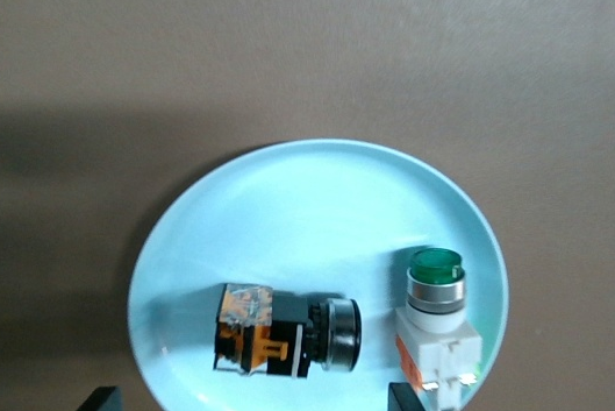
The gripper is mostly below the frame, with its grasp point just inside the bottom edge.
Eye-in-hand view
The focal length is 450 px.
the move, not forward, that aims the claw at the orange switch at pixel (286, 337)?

To center the orange switch at pixel (286, 337) on the tool axis, the gripper moves 0.010 m right and 0.009 m up.

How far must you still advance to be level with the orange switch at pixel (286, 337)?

Along the gripper's pointing direction, the orange switch at pixel (286, 337) lies ahead of the fingertips by 0.038 m.

